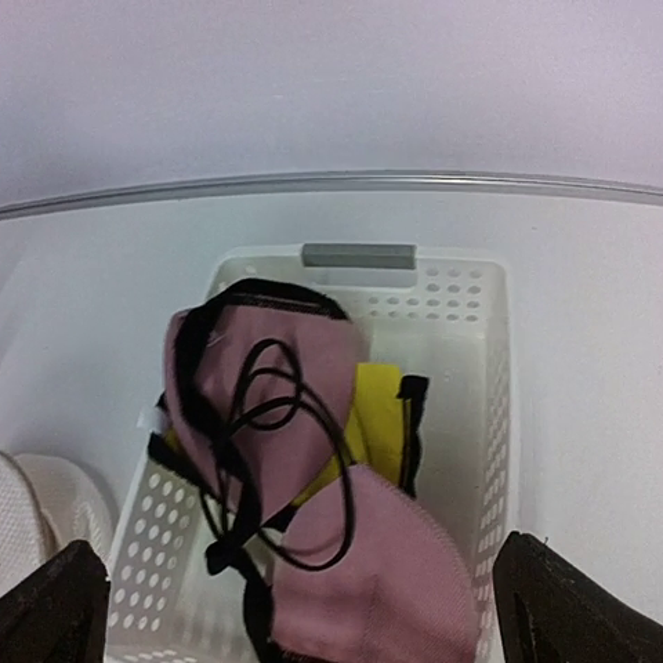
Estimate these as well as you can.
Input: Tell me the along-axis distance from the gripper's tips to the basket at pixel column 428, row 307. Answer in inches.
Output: 9.8 in.
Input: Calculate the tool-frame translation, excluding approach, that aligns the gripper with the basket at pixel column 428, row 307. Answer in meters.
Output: Right 0.093 m; down 0.044 m.
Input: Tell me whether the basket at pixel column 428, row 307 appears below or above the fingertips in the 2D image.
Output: Above.
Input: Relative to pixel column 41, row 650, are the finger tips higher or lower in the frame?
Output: Higher.
